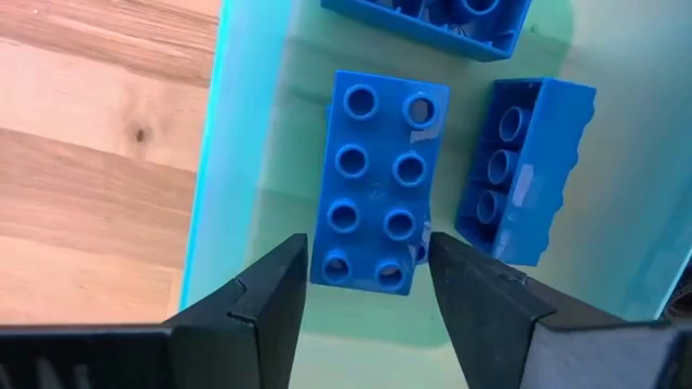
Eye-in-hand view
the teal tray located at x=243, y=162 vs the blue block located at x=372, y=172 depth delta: 1.6 inches
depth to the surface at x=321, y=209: 3.8 inches
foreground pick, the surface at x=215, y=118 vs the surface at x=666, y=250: The surface at x=215, y=118
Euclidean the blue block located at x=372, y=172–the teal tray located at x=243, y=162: 2.4 inches
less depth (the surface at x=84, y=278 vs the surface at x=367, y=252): The surface at x=367, y=252
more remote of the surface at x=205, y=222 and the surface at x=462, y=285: The surface at x=205, y=222
